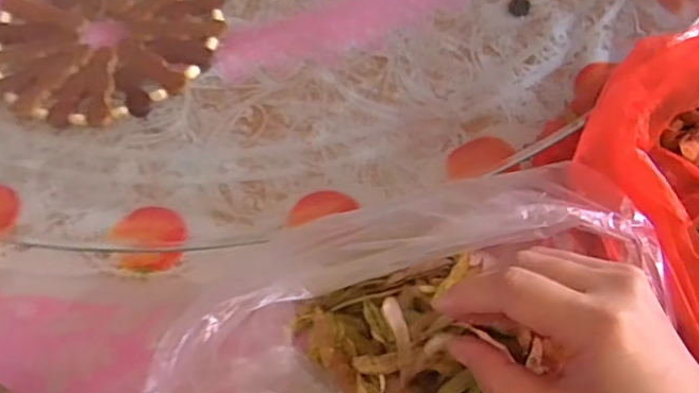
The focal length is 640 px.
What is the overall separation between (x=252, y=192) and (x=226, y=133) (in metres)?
0.05

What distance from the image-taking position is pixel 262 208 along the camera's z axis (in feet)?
1.37

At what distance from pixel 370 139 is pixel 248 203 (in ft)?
0.29

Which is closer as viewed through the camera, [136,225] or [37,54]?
[136,225]

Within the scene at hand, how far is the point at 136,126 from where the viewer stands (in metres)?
0.46

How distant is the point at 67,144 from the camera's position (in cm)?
45.8

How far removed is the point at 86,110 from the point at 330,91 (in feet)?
0.51

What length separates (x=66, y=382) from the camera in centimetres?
39.5

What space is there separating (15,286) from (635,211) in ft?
1.20

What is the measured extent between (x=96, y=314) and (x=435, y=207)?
0.752ft

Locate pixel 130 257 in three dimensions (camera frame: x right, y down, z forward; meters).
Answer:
(-0.129, 0.039, 0.419)

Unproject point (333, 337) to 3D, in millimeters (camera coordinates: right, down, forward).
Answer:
(-7, 77, 348)

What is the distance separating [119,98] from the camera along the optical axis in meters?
0.46

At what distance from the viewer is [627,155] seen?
0.977 ft

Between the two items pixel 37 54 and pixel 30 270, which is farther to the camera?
pixel 37 54

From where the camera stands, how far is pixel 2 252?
1.429ft

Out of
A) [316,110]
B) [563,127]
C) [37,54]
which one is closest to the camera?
[563,127]

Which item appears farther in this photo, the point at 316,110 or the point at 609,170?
the point at 316,110

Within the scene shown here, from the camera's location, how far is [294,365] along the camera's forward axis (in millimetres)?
340

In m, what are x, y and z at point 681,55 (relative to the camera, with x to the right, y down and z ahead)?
(0.163, -0.070, 0.297)

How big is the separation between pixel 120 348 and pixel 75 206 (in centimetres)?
9.7

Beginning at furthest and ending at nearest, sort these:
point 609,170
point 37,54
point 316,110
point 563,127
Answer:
point 37,54
point 316,110
point 563,127
point 609,170

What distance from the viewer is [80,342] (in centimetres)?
40.5
